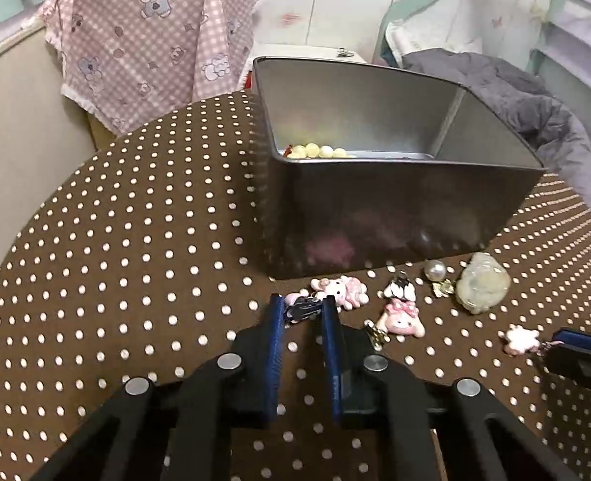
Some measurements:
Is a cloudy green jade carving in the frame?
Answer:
yes
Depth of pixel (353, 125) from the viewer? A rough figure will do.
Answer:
Roughly 180 millimetres.
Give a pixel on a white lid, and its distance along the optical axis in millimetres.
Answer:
No white lid in view, so I can't say.
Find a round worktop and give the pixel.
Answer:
(114, 270)
